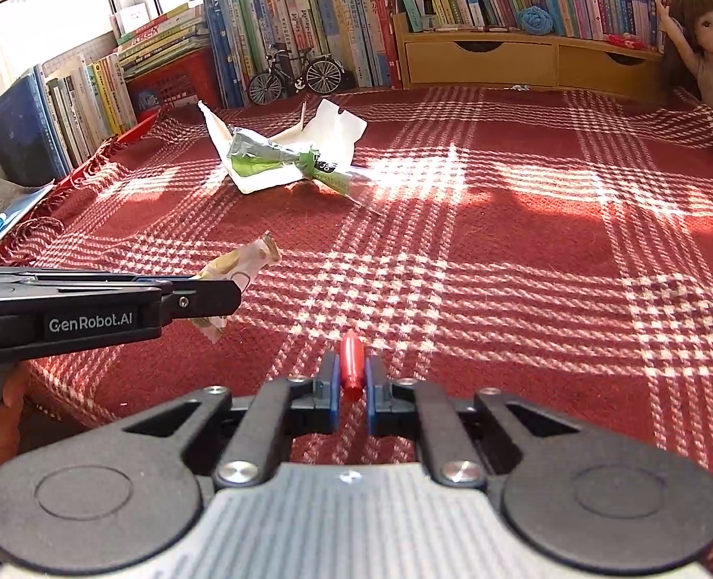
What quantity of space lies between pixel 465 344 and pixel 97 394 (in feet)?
0.773

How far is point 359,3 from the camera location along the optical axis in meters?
0.509

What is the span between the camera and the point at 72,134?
52.7 centimetres

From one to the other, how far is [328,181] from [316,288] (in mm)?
119

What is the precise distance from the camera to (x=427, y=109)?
1.477 feet

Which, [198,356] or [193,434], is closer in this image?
[193,434]

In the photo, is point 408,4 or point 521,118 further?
point 408,4

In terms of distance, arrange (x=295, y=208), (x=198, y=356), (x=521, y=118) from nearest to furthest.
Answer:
(x=198, y=356), (x=295, y=208), (x=521, y=118)

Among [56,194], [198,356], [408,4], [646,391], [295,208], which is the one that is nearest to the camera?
[646,391]

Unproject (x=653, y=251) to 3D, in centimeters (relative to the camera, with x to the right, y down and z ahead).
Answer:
(20.9, -2.4, 20.9)

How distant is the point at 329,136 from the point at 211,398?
1.094ft

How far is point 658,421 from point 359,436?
0.486 ft

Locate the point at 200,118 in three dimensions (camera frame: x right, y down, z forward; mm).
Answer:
(-294, -318, 623)

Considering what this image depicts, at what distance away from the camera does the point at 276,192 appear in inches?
13.54

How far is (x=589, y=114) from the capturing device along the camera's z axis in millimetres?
382

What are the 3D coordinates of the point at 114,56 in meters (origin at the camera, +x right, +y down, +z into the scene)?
(-0.512, -0.486, 0.575)

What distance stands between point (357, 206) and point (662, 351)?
0.809 feet

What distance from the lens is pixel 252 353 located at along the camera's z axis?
0.217m

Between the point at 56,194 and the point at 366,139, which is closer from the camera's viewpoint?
the point at 366,139

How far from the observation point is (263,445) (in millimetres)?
66

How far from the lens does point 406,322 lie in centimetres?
21.2

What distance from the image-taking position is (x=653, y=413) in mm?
138

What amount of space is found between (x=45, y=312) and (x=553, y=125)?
1.565ft
